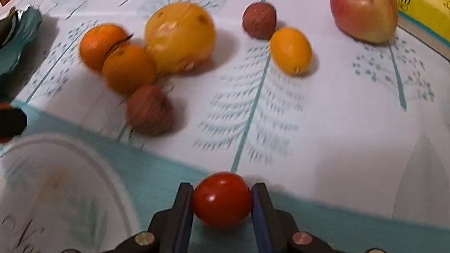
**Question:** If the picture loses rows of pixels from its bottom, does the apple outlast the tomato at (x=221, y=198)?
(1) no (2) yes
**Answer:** (2) yes

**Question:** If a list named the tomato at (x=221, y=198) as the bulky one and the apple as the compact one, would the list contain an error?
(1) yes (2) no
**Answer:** (1) yes

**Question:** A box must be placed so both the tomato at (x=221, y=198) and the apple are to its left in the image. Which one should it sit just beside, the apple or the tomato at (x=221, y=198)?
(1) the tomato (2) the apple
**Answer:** (2) the apple

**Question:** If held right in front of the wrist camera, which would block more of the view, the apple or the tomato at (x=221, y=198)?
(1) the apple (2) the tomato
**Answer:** (1) the apple

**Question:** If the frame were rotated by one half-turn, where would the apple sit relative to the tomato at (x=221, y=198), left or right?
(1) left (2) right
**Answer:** (1) left

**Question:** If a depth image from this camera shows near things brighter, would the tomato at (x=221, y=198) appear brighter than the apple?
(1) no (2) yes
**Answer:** (2) yes

